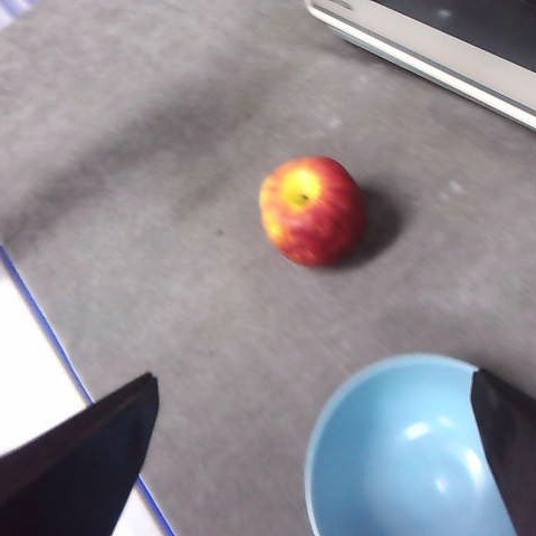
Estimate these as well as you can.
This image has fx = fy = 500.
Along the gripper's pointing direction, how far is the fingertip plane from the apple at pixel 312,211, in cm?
approximately 21.2 centimetres

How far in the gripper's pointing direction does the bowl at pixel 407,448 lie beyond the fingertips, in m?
approximately 0.130 metres

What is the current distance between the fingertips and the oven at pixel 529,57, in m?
approximately 0.279 metres

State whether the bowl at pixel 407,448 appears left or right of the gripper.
right

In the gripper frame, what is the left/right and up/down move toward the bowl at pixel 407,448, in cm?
right 5.3 centimetres / down 13.2 centimetres

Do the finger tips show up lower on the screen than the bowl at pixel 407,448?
no

